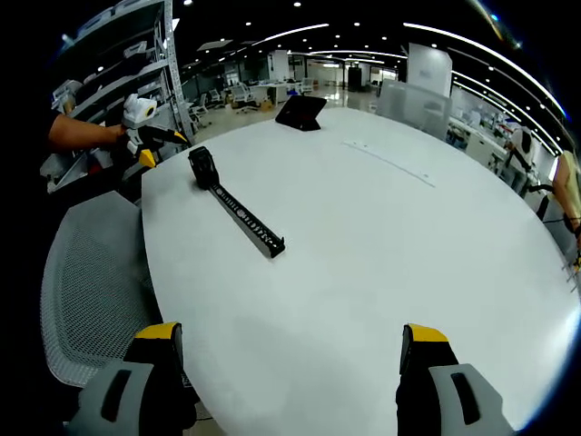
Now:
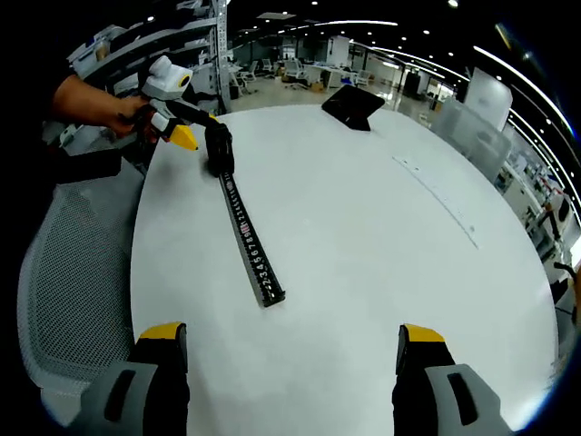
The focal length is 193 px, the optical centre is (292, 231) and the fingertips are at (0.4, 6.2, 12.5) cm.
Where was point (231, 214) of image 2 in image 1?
[230, 211]
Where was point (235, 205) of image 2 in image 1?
[230, 204]
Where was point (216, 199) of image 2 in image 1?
[211, 205]
